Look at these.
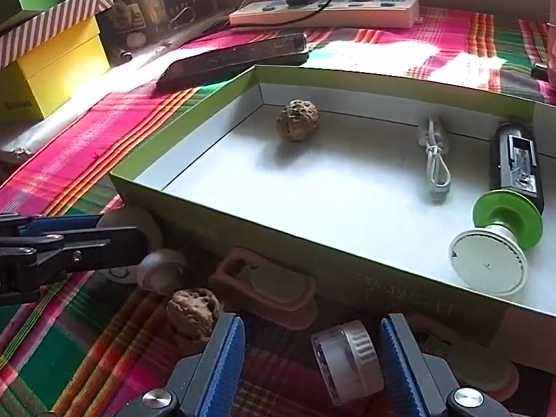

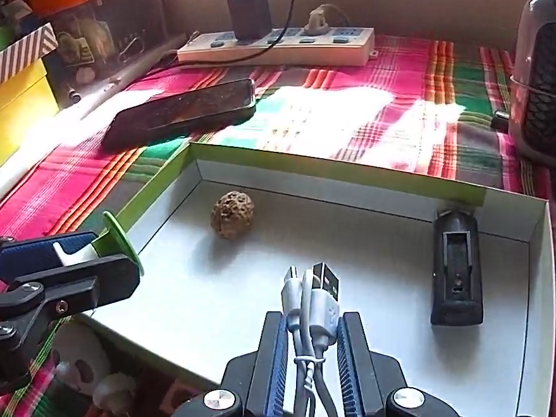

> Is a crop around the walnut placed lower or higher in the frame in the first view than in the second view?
higher
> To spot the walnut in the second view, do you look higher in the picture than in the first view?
no
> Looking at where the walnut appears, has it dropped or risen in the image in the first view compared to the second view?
risen
